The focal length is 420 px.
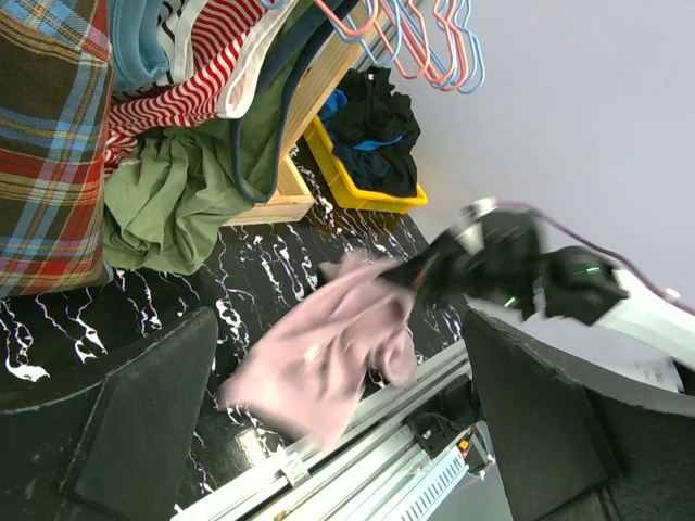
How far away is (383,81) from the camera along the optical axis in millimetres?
855

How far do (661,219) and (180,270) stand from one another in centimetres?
77.8

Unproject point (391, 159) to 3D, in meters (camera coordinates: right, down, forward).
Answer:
(0.086, -0.214, 0.860)

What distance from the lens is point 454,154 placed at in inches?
37.03

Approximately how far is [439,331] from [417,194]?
32.5cm

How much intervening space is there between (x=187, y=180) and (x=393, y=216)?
1.795 ft

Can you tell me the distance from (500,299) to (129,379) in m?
0.455

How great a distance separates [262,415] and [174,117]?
1.095ft

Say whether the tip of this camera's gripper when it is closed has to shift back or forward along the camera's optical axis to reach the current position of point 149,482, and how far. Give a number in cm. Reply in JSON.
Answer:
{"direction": "back", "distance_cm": 5.3}

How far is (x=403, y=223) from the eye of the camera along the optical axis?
0.974 meters

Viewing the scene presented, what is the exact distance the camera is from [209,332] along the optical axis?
13.7 cm

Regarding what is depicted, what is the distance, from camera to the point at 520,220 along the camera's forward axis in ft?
1.509

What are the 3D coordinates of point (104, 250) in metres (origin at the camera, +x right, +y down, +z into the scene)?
(-0.265, -0.016, 0.456)

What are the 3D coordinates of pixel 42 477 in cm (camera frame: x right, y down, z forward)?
(-4.6, 3.2, 6.3)

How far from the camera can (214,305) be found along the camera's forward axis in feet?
1.792

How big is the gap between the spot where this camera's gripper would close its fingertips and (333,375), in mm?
411

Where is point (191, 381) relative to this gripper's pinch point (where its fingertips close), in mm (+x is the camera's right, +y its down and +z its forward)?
(-44, 15, -27)

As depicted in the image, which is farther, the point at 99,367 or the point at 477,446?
the point at 477,446

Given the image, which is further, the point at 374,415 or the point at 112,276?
the point at 374,415

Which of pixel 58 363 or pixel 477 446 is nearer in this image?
pixel 58 363

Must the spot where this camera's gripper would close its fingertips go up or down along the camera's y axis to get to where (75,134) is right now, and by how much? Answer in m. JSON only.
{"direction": "up", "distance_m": 0.101}

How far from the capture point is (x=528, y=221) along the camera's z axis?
0.459 meters

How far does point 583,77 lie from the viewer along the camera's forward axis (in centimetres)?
76.3

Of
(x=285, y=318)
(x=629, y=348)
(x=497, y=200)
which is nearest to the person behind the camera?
(x=285, y=318)

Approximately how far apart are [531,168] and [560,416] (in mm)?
852

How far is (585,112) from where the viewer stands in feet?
2.524

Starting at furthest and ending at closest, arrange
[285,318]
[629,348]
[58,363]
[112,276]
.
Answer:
1. [629,348]
2. [285,318]
3. [112,276]
4. [58,363]
